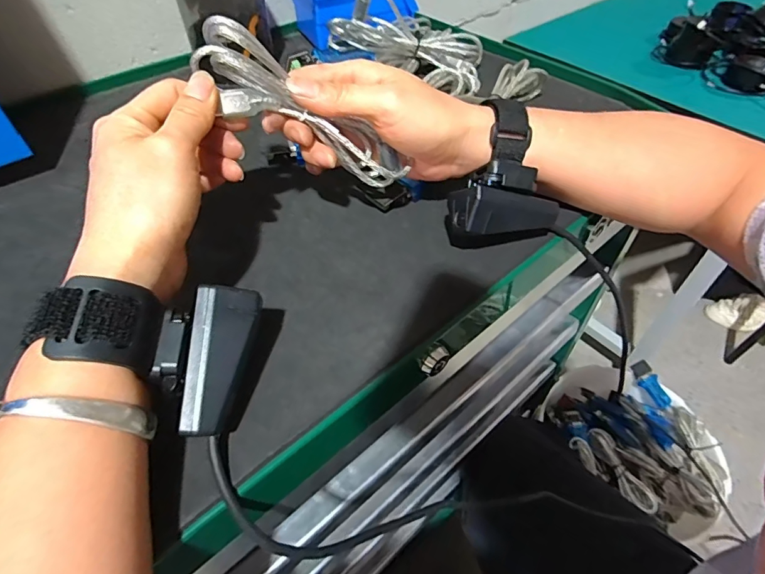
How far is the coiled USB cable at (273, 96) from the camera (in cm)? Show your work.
Edges: (202, 23), (401, 180)
Actual size ≈ 15.4 cm
Apparent size = √((401 − 202)² + (180 − 23)²) = 253 px
Focal length ≈ 450 px
Depth = focal length × actual size / apparent size = 450 × 15.4 / 253 = 27.4 cm
